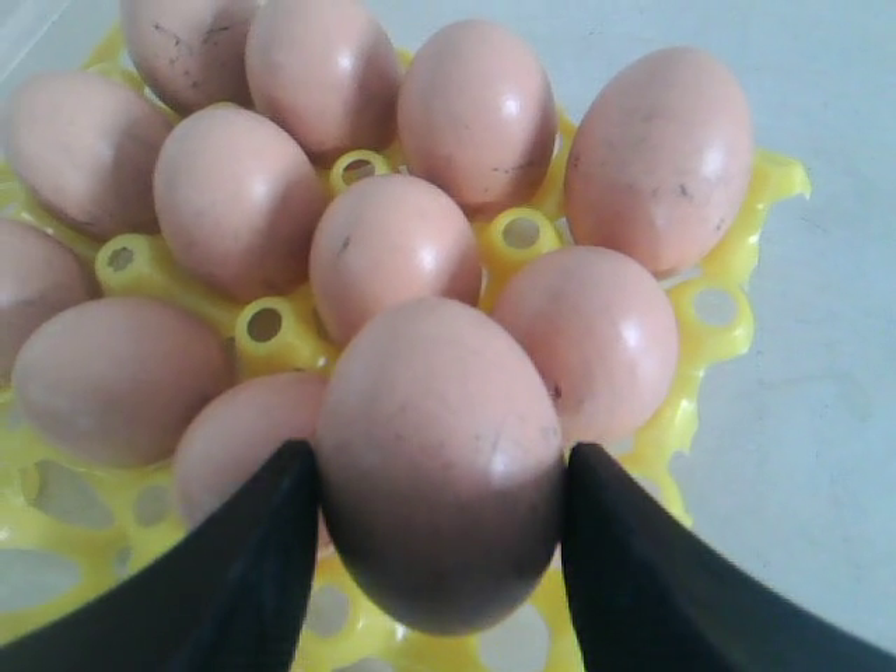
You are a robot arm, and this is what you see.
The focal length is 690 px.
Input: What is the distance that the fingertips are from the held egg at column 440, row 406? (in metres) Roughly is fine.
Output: My estimate: 0.03 m.
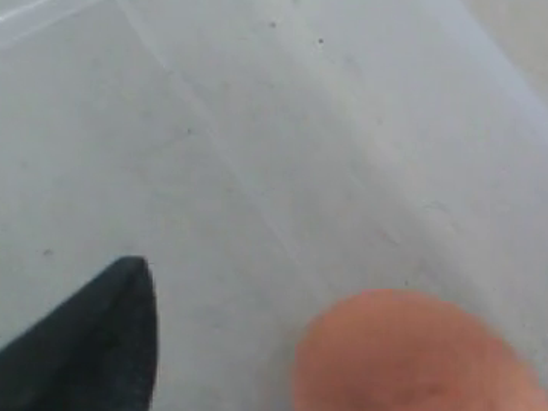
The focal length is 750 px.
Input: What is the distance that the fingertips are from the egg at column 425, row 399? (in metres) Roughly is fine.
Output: My estimate: 0.03 m.
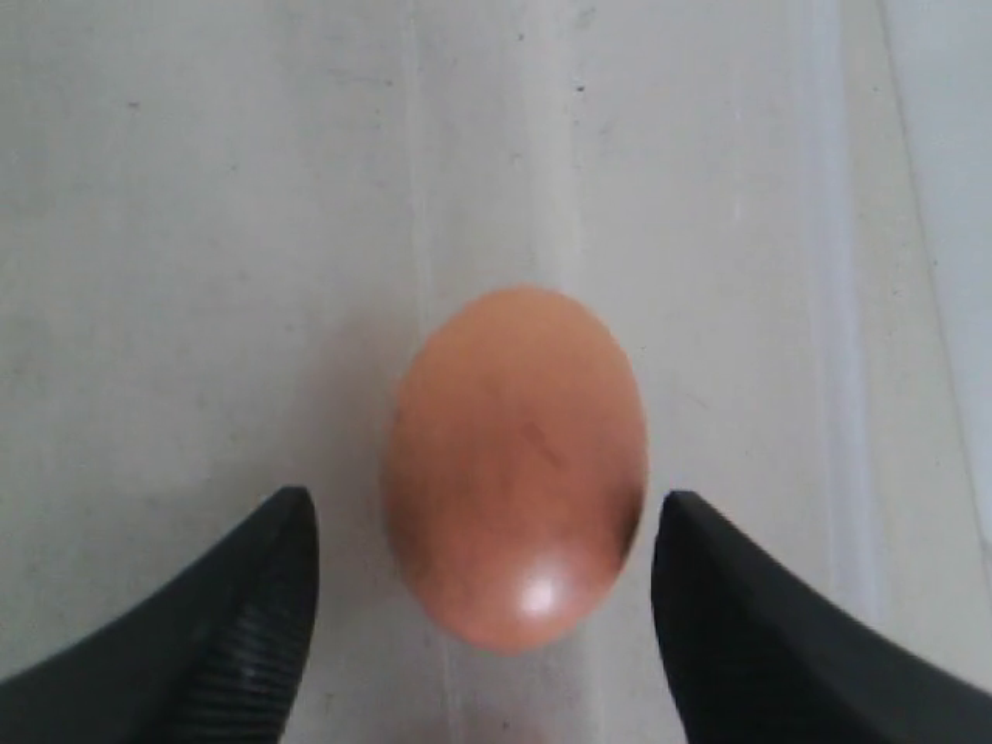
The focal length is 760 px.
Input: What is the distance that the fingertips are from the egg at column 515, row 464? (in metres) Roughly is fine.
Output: My estimate: 0.02 m.
